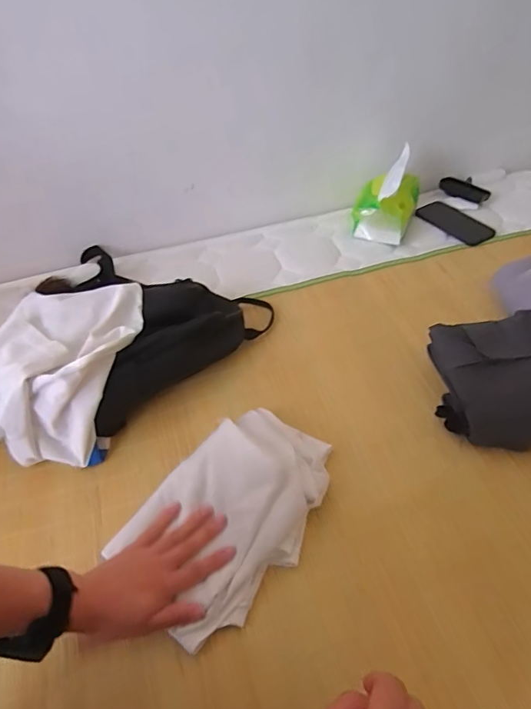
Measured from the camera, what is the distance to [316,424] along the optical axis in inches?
25.51

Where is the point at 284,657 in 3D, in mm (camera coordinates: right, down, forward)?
(20, 322, 494)

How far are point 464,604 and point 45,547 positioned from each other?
483 millimetres

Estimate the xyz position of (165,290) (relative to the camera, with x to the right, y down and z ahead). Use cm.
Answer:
(-16.3, -10.5, 75.2)

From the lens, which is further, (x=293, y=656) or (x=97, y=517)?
(x=97, y=517)

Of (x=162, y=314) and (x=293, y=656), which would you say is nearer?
(x=293, y=656)

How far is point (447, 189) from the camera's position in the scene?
3.421 ft

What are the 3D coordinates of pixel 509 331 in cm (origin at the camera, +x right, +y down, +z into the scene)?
(33.7, -3.3, 64.4)

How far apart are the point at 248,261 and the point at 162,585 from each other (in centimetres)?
62.8

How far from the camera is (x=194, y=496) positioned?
0.56 metres

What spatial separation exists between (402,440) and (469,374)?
5.03 inches

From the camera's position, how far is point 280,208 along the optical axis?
40.07 inches

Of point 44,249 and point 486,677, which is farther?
point 44,249

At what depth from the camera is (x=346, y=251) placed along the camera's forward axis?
0.94 metres

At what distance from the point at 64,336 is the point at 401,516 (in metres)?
0.51

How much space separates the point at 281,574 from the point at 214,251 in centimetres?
66.2

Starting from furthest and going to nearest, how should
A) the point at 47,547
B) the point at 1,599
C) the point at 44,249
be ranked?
the point at 44,249
the point at 47,547
the point at 1,599

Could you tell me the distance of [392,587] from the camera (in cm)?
51.9

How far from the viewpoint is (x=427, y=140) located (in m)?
1.00

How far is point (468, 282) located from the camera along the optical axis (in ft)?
2.73

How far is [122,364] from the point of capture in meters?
0.61

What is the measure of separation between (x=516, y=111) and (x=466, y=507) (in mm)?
883

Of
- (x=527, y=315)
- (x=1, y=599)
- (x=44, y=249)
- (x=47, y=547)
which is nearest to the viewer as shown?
(x=1, y=599)
